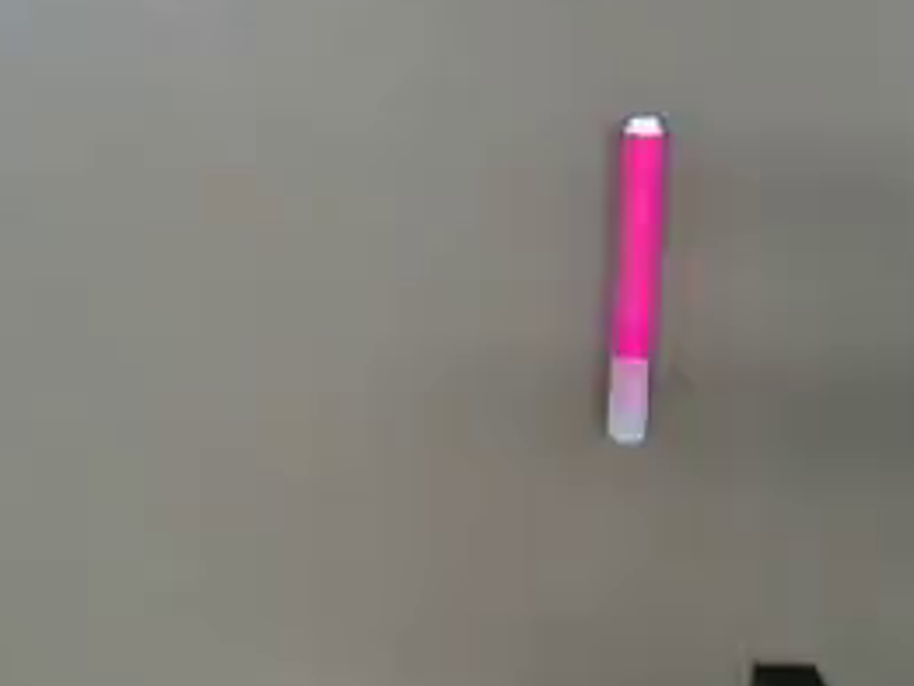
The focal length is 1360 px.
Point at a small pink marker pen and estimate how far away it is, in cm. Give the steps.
Location: (646, 134)
Edges: (628, 443), (646, 118)
Apparent span = sqrt((646 - 628)^2 + (443 - 118)^2) = 325 px
Physical span: about 13.2 cm
Distance = focal length * physical span / apparent span = 1360 * 13.2 / 325 = 55.2 cm
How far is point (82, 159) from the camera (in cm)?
55.6
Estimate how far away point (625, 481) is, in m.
0.569
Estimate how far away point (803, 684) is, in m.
0.130
